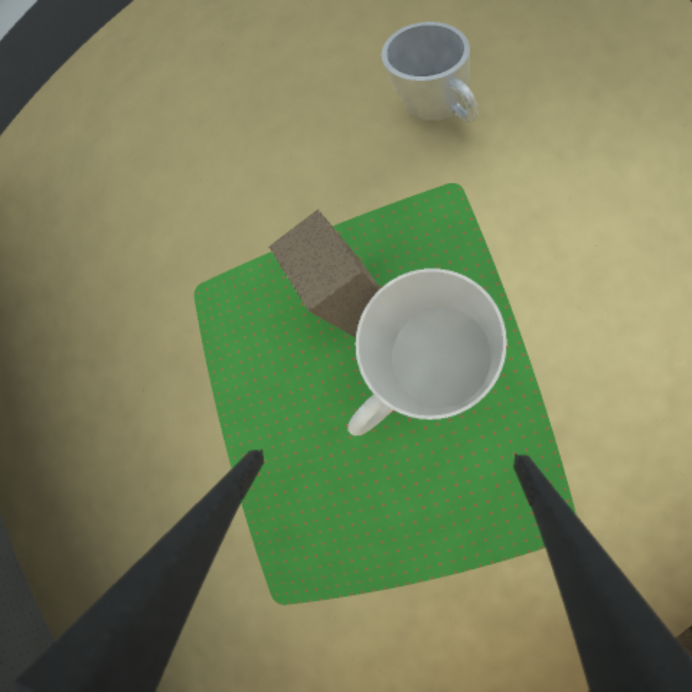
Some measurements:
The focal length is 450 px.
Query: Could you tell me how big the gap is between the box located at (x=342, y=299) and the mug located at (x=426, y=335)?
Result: 0.3 inches
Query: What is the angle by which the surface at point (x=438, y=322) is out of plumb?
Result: 90 degrees
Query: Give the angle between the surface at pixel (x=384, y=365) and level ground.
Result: 85 degrees
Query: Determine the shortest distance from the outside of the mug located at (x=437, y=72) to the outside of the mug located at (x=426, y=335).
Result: 6.1 inches
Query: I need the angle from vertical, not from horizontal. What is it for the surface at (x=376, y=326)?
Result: 3 degrees
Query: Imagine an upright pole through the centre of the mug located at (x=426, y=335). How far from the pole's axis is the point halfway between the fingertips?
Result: 2.2 inches
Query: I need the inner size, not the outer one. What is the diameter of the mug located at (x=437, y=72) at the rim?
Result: 2.6 inches
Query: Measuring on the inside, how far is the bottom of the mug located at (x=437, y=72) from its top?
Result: 2.4 inches
